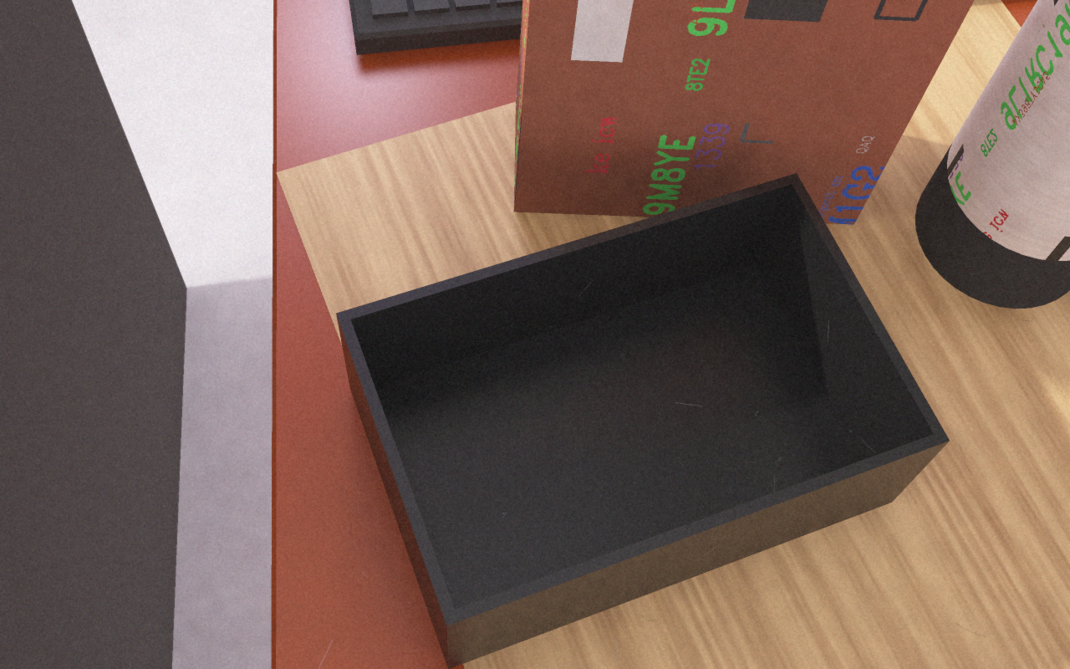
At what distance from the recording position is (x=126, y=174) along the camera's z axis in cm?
122.2

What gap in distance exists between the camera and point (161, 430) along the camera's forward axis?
1.315 metres

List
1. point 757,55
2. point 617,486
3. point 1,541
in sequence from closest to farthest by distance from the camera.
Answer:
point 757,55
point 617,486
point 1,541

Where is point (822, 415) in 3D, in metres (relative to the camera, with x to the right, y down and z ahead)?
(0.115, 0.032, 0.490)

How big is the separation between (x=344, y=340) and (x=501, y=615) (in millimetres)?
111

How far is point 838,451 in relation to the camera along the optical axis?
483 mm

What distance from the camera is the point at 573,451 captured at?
1.564 feet

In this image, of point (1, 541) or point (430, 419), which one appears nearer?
point (430, 419)

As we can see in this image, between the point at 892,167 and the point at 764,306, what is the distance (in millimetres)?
100

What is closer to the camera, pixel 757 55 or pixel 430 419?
pixel 757 55

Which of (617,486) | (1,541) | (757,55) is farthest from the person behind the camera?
(1,541)

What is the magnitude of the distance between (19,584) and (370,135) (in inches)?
18.91

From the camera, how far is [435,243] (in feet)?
1.707

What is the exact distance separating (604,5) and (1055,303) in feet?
0.813

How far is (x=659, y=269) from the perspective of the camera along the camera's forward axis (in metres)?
0.489

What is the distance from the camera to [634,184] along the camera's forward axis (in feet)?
1.671

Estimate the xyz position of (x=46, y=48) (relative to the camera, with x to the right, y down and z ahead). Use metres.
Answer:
(-0.389, -0.228, 0.973)

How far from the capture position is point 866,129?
0.475 metres

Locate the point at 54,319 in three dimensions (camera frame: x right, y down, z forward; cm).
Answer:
(-37.4, -1.2, 95.3)

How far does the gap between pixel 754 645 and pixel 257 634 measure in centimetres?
97.2

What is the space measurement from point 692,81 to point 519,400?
0.140 meters

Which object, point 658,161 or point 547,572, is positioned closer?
point 547,572

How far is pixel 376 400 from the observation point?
0.417m
